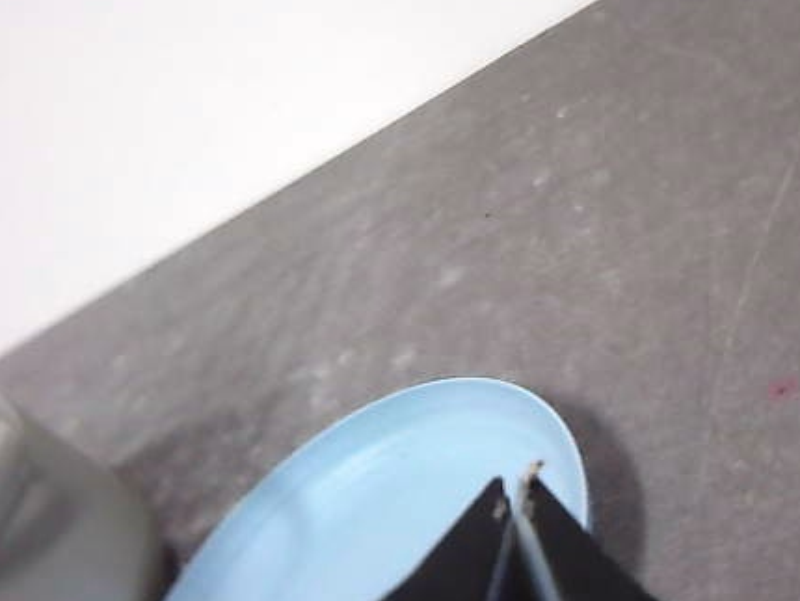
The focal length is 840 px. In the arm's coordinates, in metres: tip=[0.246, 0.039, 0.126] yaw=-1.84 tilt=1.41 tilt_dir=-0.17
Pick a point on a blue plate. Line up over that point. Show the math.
Blue plate: at (350, 536)
Going straight down, the gripper lands: below the image
Error right in the image: about -0.143 m
Error up in the image: about 0.154 m
Image right, in the arm's axes = (cos(yaw), sin(yaw)) = (cos(-1.84), sin(-1.84)) = (-0.266, -0.964)
Image up, in the arm's axes = (-sin(yaw), cos(yaw)) = (0.964, -0.266)
Move = error right * image right + error up * image up = -0.143 * (-0.266, -0.964) + 0.154 * (0.964, -0.266) = (0.186, 0.097) m
Goal = tip + move = (0.246, 0.039) + (0.186, 0.097) = (0.432, 0.136) m
Length of the move = sqrt(0.186^2 + 0.097^2) = 0.210 m
Lined up already (within 0.02 m)? 0.210 >= 0.02, so no
